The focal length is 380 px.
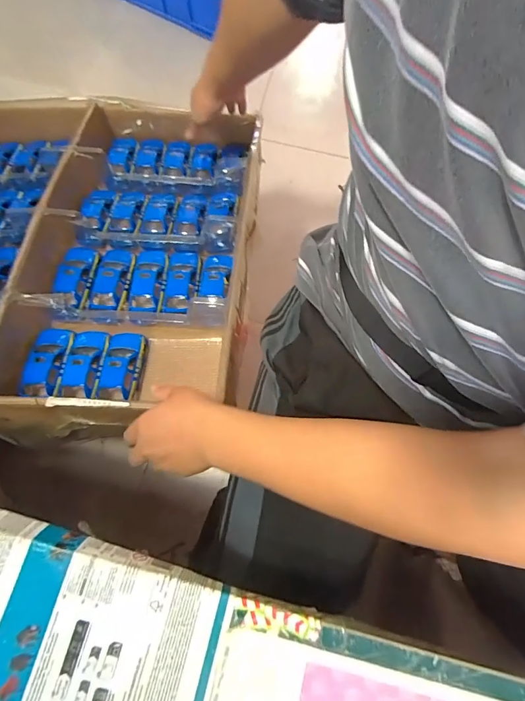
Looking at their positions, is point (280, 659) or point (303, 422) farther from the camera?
point (303, 422)

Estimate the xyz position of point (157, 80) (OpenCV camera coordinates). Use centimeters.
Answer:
(-38.5, -99.4, 141.3)

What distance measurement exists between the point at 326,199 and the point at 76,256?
0.764m

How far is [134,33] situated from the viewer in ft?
4.893

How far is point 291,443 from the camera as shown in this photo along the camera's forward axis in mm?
319

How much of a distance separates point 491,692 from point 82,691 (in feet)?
0.907

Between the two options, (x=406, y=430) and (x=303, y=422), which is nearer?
(x=406, y=430)

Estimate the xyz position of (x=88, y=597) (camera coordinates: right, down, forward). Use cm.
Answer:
(-12.3, 17.5, 27.2)

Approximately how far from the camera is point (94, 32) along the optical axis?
1.555 metres

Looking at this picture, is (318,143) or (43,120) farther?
(318,143)

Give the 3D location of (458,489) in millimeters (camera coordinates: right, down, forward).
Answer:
(125, 88, 244)

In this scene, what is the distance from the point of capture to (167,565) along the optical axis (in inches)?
11.46

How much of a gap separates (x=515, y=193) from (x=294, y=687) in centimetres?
32.5

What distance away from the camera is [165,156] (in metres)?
0.762

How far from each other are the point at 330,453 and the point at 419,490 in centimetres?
7.1

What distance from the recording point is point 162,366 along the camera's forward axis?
0.585m

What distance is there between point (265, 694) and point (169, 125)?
3.051 ft

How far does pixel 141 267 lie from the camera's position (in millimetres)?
620

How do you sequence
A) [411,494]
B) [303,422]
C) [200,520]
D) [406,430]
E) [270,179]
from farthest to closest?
[270,179] → [200,520] → [303,422] → [406,430] → [411,494]

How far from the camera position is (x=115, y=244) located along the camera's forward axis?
2.177 feet

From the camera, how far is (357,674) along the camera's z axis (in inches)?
10.23

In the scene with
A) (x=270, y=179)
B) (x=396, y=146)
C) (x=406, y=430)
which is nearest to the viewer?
(x=396, y=146)

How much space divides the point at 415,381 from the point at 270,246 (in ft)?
2.527
